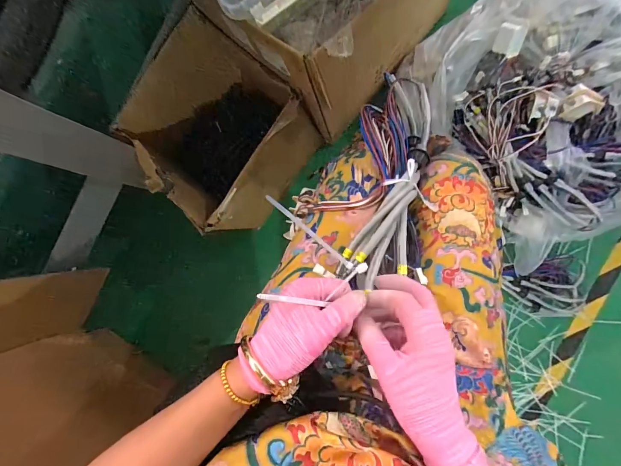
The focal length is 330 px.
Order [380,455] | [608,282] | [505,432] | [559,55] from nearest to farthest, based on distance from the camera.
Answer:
[380,455] < [505,432] < [559,55] < [608,282]

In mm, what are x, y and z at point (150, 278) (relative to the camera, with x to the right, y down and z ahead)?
(-507, 143, 1047)

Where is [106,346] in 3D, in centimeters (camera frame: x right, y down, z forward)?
(-54.1, 30.0, 87.6)

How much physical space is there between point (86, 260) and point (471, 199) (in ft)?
3.180

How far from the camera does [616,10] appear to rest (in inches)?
26.50

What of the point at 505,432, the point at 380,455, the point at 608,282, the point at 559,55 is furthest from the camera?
the point at 608,282

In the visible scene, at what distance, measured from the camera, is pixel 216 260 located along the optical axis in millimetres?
1074

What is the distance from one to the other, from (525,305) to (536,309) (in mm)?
29

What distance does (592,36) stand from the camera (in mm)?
709

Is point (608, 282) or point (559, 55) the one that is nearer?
point (559, 55)

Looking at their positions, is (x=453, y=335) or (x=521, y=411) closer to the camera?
(x=453, y=335)

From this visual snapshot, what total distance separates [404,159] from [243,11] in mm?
316

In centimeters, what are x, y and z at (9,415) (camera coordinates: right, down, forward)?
(-54.0, 32.7, 59.3)

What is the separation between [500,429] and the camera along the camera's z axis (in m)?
0.373

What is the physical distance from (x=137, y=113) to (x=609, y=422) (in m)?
1.427

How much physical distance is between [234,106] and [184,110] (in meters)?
0.141

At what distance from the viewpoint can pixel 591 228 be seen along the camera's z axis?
0.773 m

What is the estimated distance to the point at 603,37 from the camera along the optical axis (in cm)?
70.7

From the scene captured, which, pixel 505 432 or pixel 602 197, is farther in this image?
pixel 602 197

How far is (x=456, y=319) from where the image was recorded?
0.399 m

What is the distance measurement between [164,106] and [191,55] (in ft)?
0.495

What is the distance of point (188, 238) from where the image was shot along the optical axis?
1036 mm

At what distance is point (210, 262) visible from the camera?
1.075 meters
